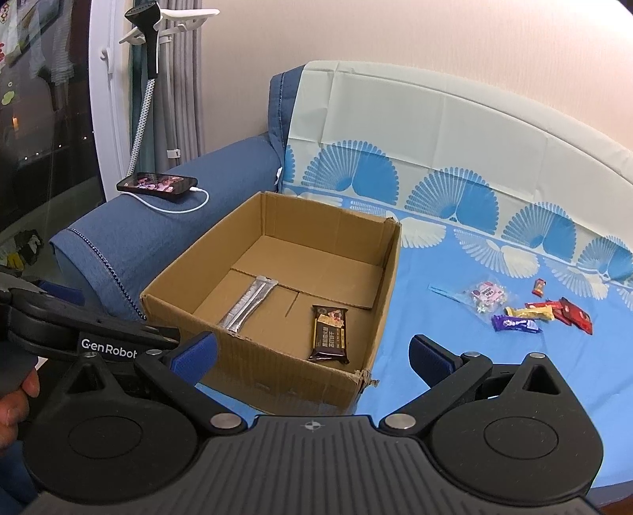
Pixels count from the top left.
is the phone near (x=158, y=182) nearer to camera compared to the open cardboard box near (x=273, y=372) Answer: No.
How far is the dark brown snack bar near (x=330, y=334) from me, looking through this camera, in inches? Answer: 16.2
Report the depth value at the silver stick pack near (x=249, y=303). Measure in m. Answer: 0.462
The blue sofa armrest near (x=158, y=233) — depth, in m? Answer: 0.439
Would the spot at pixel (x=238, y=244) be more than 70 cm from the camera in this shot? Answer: No.
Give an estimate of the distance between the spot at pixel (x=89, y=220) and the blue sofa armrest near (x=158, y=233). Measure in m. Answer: 0.133
